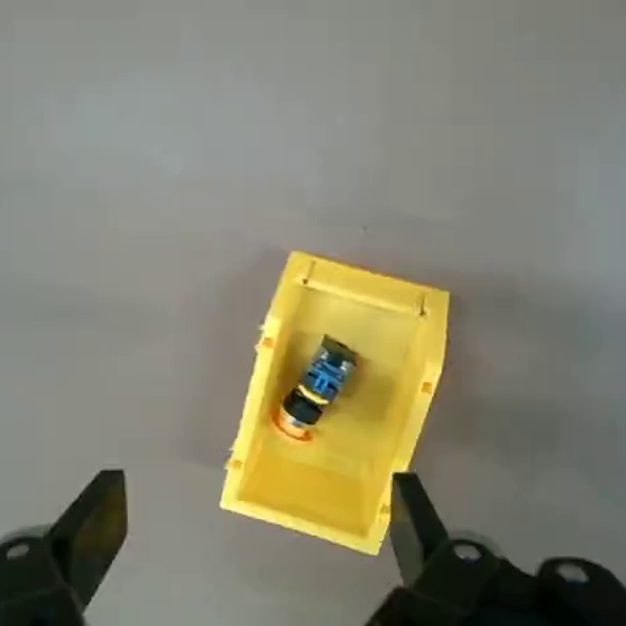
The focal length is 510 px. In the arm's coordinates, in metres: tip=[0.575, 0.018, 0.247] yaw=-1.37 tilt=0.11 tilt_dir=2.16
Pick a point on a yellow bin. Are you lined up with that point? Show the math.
Yellow bin: at (325, 485)
Spot straight below the gripper: (313, 335)
Gap right in the image ≈ 0.011 m
Gap up in the image ≈ -0.115 m
Image right, in the arm's axes = (cos(yaw), sin(yaw)) = (cos(-1.37), sin(-1.37)) = (0.199, -0.980)
Image up, in the arm's axes = (-sin(yaw), cos(yaw)) = (0.980, 0.199)
Move = gap right · image right + gap up · image up = 0.011 · (0.199, -0.980) + (-0.115) · (0.980, 0.199) = (-0.111, -0.034) m
Goal = tip + move = (0.575, 0.018) + (-0.111, -0.034) = (0.464, -0.016) m
Distance to move = √((-0.111)² + (-0.034)²) = 0.116 m
Lined up (within 0.02 m)? 0.116 ≥ 0.02, so no
